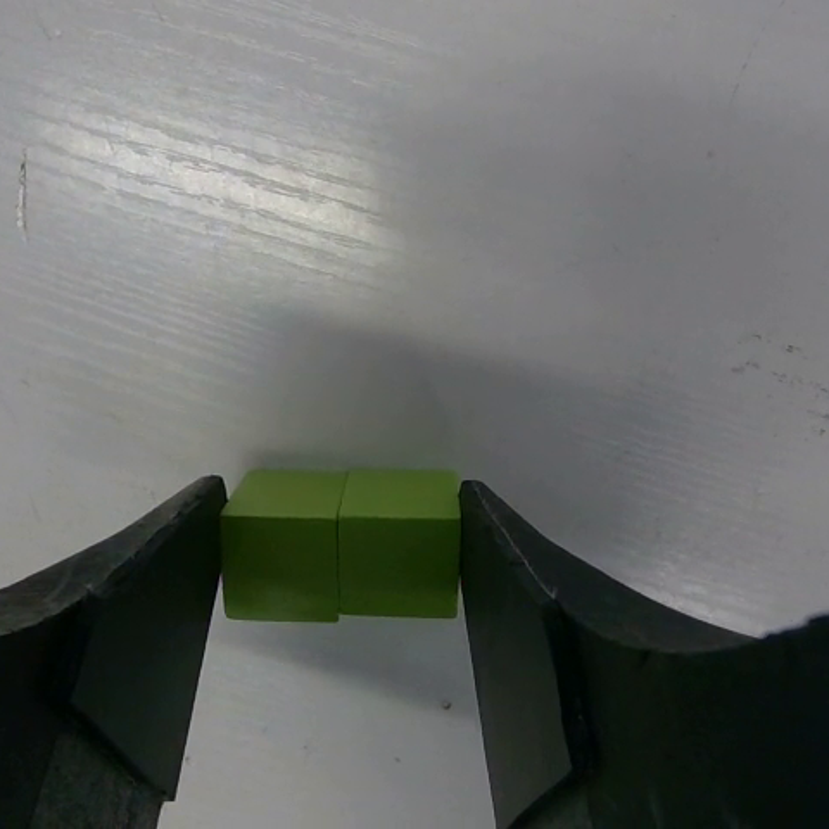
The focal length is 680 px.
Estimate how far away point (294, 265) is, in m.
0.148
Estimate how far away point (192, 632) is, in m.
0.123
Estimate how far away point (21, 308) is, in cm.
15.6
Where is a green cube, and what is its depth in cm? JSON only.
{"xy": [398, 517], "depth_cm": 13.4}
